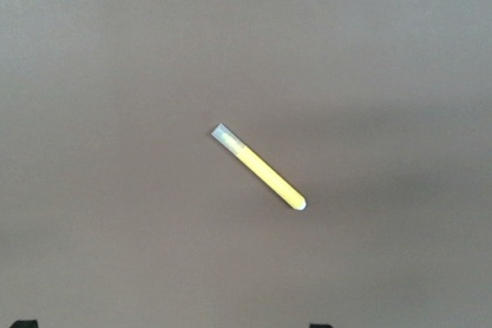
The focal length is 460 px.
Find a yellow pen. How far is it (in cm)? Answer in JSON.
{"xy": [222, 133], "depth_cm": 48.6}
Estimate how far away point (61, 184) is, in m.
0.494
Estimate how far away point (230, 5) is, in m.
0.455
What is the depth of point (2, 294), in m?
0.524
